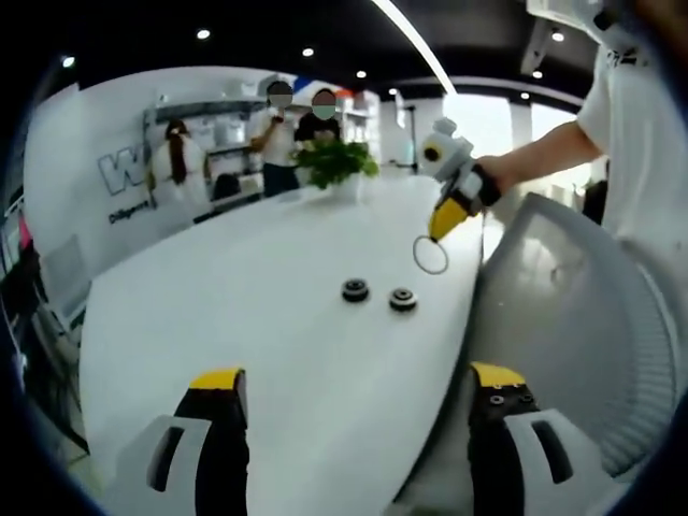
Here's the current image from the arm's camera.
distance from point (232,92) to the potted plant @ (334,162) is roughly two hundred eight centimetres
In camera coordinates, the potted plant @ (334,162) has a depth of ninety-one centimetres.
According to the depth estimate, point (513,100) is three hundred ten centimetres from the camera.
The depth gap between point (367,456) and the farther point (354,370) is nine centimetres.
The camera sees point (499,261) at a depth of thirty-eight centimetres.
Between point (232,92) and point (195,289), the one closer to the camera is point (195,289).
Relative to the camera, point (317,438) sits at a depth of seventeen centimetres.
